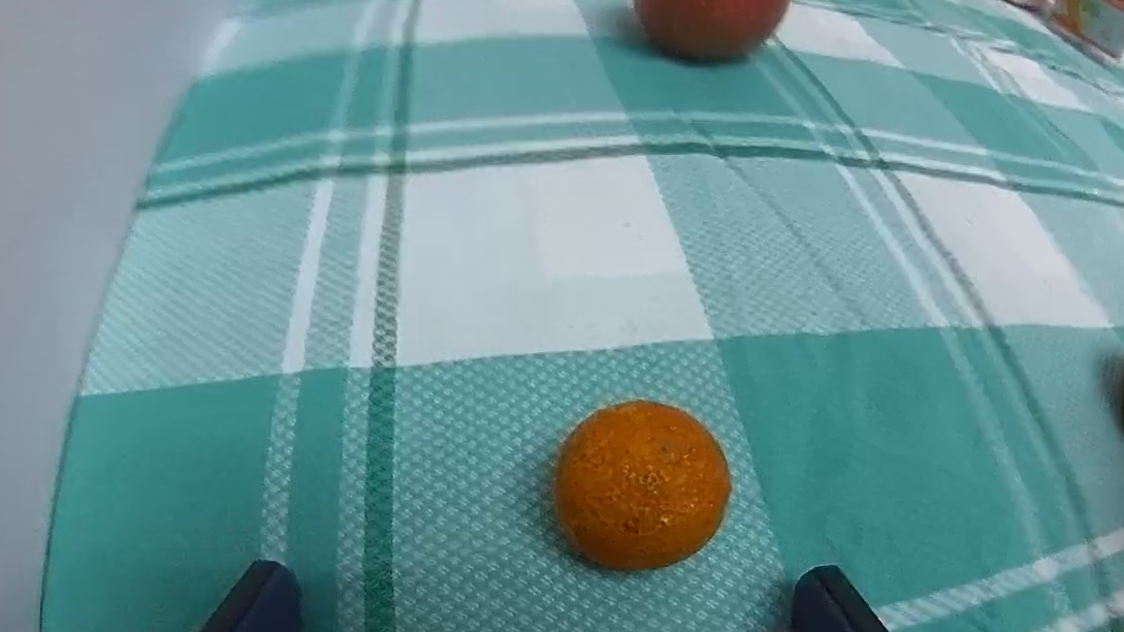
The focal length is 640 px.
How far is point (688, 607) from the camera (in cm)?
11.4
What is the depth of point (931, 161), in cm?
20.9
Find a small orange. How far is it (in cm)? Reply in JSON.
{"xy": [641, 490], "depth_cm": 10.5}
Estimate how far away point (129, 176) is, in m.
0.18
